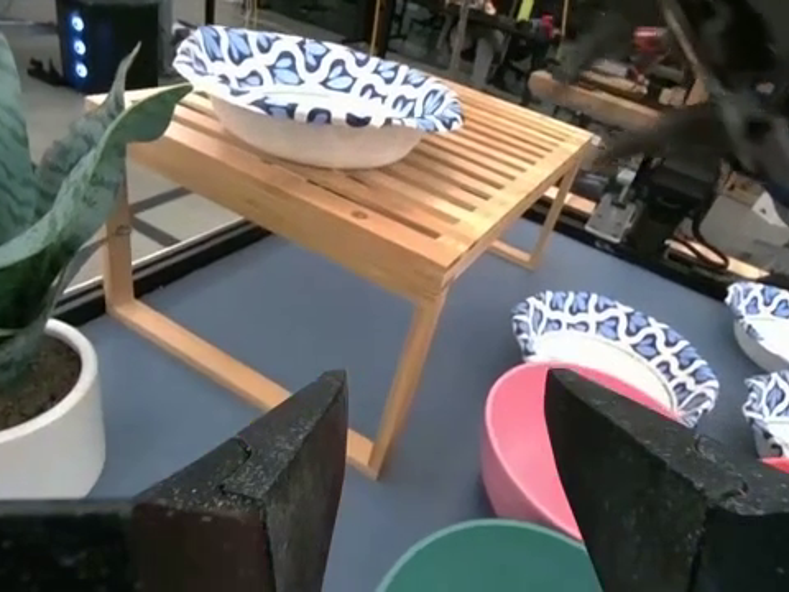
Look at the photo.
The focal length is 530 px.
Compared with the jaws, the green bowl at (484, 556) is off to the right.
Compared with the jaws, the blue-patterned bowl at (576, 328) is off to the right.
To be level with the green bowl at (484, 556), the gripper must still advance 10.5 cm.
The depth at the blue-patterned bowl at (576, 328) is 52.7 cm.
The vertical component of the green bowl at (484, 556)'s offset from the gripper axis, in the wrist image, is 15.0 cm down.
